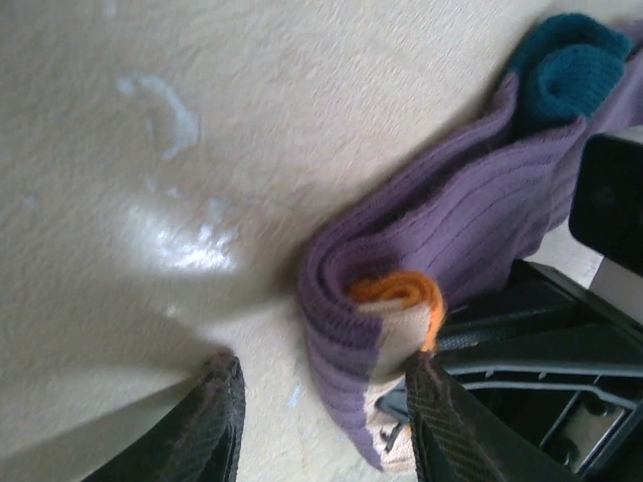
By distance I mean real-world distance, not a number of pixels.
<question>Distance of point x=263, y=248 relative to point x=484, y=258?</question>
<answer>around 0.089 m</answer>
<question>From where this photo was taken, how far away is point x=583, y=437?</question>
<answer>around 0.122 m</answer>
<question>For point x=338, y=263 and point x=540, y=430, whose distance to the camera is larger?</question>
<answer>point x=540, y=430</answer>
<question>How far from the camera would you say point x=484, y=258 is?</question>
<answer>around 0.139 m</answer>
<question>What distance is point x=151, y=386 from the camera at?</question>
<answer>around 0.082 m</answer>
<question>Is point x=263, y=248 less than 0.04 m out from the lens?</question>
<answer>no</answer>
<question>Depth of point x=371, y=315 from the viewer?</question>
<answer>around 0.089 m</answer>
